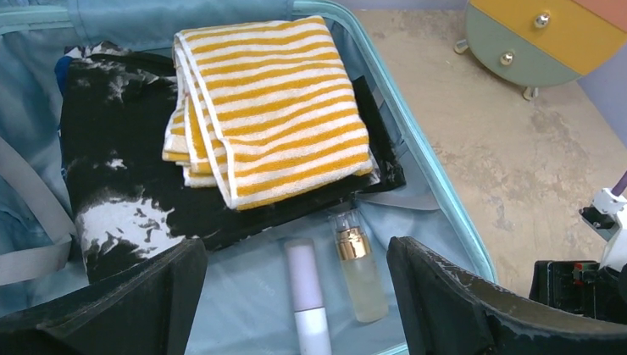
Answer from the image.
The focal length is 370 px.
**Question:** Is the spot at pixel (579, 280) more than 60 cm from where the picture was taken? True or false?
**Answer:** false

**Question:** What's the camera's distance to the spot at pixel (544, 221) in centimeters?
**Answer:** Close to 53.6 cm.

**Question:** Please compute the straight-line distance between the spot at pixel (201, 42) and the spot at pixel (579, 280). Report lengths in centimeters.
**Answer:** My estimate is 42.8 cm.

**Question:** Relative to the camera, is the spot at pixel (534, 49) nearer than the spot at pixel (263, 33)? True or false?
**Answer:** false

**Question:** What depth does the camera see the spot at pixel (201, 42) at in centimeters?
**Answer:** 36.2 cm.

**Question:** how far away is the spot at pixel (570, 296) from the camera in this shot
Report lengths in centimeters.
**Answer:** About 33.4 cm from the camera.

